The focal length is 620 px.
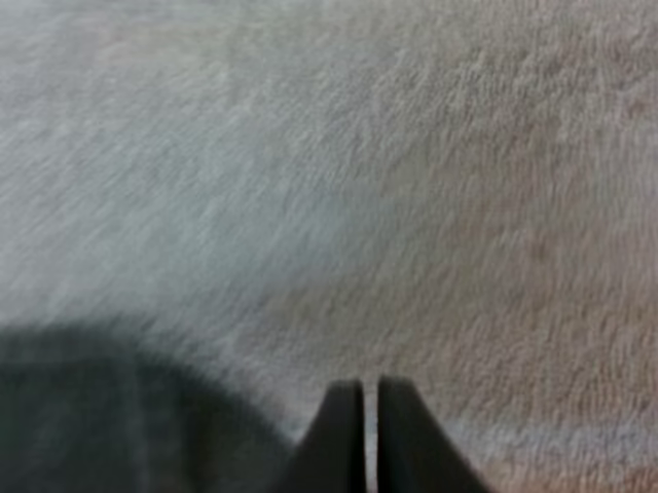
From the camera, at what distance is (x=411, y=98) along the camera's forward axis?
206mm

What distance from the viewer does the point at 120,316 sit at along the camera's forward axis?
207 millimetres

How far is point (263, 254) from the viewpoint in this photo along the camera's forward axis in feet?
0.67

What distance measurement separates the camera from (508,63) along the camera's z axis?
0.20 m

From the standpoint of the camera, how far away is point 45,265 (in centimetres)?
21.4

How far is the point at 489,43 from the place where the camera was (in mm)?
206

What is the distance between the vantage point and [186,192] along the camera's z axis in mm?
211

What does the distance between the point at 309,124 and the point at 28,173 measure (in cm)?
10.0

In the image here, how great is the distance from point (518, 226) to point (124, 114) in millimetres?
138

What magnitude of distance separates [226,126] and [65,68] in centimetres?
6.4

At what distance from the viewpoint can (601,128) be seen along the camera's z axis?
19.7 centimetres

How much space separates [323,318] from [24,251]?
106mm

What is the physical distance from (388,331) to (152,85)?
4.62 inches

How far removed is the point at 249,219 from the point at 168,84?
0.06m

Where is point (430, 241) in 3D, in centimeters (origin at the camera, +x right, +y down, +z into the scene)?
(3.0, -0.5, 19.9)

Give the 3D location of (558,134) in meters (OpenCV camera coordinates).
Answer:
(0.070, -0.038, 0.198)

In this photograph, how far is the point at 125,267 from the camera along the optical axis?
21.0 centimetres

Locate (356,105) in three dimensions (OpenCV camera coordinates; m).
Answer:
(0.007, -0.050, 0.208)
